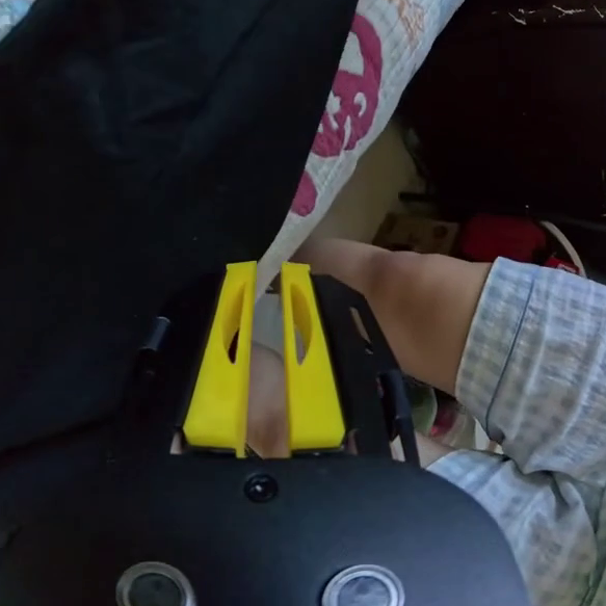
> Say whether the point at (338, 414) sits closer to the lens than the point at (375, 42) does. Write 1 for yes and 0 for no.
1
> Say whether the point at (488, 370) sits closer to the lens than the point at (298, 123) does. Write 1 for yes and 0 for no.
0
> Say whether the point at (300, 137) sits closer to the lens than the point at (370, 110) does. Write 1 for yes and 0 for no.
1
> If you measured straight from the point at (488, 370) to the point at (300, 137) with a ruler, what would you get? Roughly is fine. Tell me briefly.
Around 197 mm, point to point.
